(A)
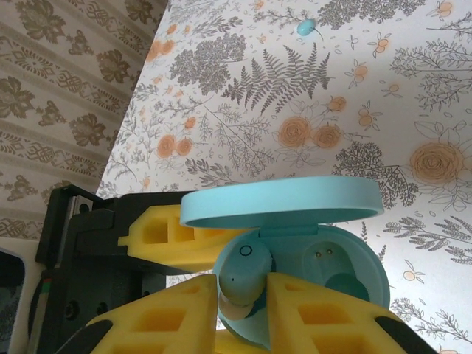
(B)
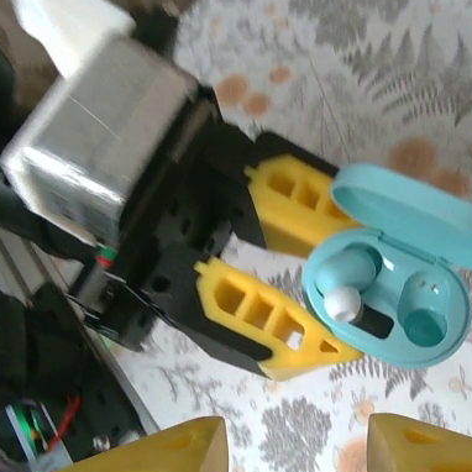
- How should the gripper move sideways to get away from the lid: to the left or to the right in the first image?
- Left
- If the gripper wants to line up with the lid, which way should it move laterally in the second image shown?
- Right
